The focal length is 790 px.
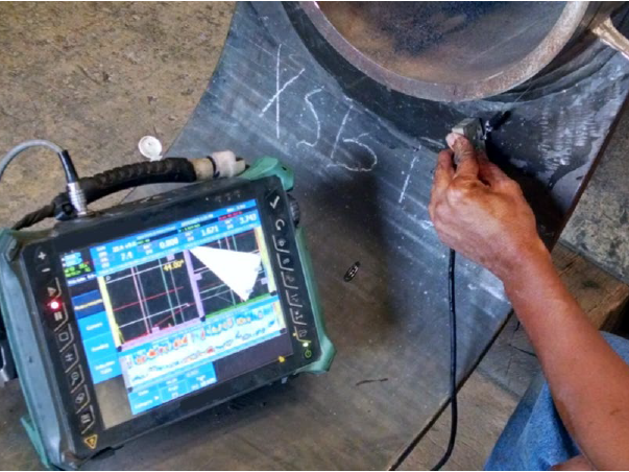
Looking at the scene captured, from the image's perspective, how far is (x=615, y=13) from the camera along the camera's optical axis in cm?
100

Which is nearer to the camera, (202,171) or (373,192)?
(202,171)

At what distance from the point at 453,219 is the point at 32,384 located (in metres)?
0.55

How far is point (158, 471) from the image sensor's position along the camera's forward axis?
1.04m

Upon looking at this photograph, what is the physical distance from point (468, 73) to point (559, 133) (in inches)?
5.9

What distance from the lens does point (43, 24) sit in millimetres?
1995

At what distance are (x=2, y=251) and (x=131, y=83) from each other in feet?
3.75

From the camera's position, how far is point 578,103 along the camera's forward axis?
102 centimetres

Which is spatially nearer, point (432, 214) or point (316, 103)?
point (432, 214)

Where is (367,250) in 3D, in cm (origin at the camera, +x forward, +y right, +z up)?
(125, 8, -2)

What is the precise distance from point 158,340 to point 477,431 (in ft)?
3.06

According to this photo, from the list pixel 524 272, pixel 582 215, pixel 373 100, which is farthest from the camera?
pixel 582 215

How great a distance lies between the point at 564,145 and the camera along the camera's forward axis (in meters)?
1.05

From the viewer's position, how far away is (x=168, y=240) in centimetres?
97

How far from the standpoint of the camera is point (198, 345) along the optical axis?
996mm

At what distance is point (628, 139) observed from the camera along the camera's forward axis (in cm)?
137

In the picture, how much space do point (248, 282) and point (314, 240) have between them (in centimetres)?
27

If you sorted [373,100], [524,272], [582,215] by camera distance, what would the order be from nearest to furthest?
[524,272] → [373,100] → [582,215]

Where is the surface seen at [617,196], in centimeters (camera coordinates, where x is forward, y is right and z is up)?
(143, 55, 7)

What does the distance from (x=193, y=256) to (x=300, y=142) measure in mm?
369

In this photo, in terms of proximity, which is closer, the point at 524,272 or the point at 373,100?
the point at 524,272

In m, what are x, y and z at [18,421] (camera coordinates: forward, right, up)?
(1.08, -0.41, -0.25)

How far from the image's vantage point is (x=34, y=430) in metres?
0.95
